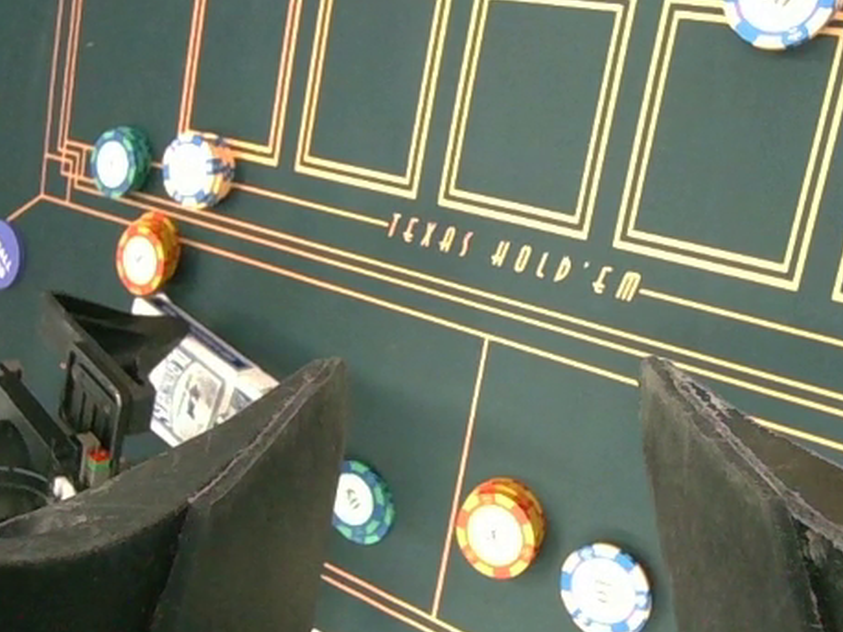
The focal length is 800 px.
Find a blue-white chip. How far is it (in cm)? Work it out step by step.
Location: (608, 597)
Opposite edges: (560, 592), (650, 592)
Apparent size = 650 - 560 = 90 px
Physical size ≈ 4.1 cm
Depth = focal length * physical size / apparent size = 800 * 4.1 / 90 = 36.4 cm
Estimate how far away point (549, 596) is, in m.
0.375
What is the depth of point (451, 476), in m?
0.395
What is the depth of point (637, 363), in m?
0.348
